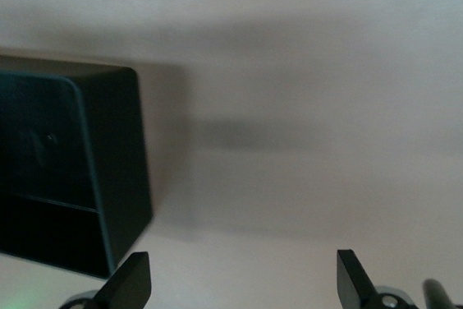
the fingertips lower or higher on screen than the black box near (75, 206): lower
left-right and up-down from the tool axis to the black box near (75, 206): 10.0 in to the left / 2.6 in down
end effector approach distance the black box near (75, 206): 10.9 in
